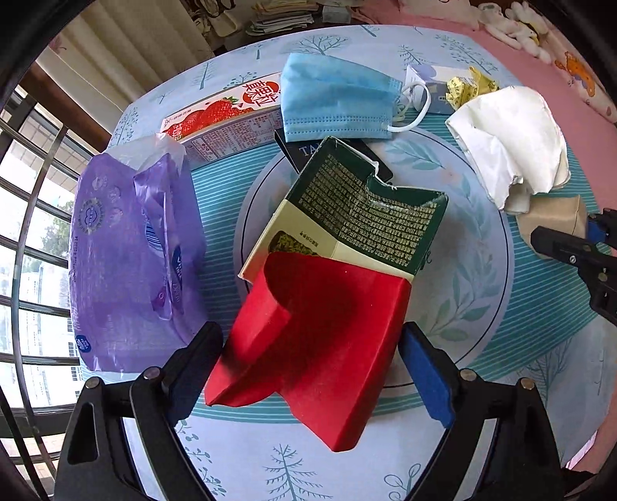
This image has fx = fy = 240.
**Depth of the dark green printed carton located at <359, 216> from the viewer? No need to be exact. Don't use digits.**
twelve centimetres

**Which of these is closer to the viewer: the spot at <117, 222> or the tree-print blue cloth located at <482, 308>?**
the spot at <117, 222>

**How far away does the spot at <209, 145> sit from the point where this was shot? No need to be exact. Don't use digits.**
sixteen centimetres

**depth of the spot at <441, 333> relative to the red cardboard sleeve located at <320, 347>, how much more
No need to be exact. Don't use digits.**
two centimetres

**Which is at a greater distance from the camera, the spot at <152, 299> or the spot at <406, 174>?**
the spot at <406, 174>

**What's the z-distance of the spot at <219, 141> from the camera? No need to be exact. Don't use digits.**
sixteen centimetres

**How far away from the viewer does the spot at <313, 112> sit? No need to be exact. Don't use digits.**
fourteen centimetres

